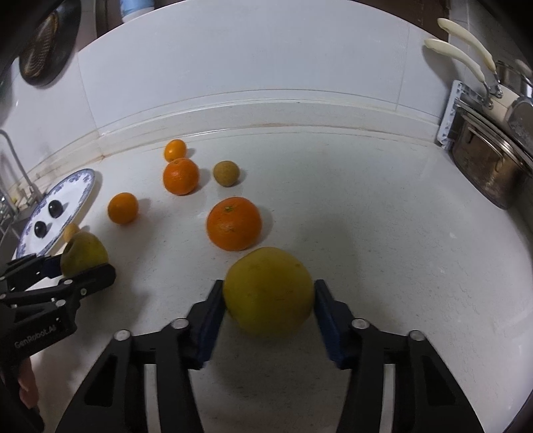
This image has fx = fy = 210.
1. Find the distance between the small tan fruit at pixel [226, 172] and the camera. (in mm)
Roughly 194 millimeters.
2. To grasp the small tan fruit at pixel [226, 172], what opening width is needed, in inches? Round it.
Roughly 1 inch.
